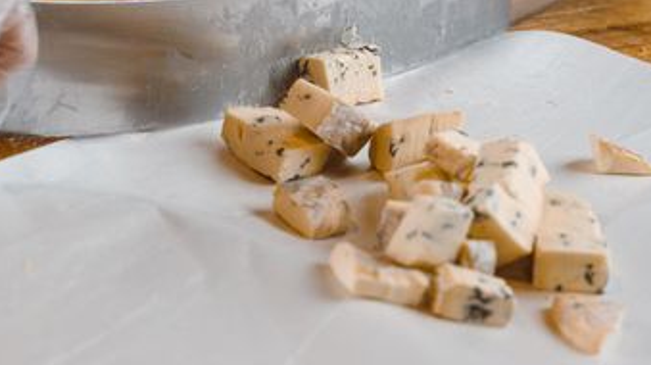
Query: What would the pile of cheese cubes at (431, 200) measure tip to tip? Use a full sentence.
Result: The length of the pile of cheese cubes at (431, 200) is about 0.175 metres.
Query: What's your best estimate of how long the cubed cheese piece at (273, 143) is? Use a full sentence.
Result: The longest side of the cubed cheese piece at (273, 143) is approximately 0.045 metres.
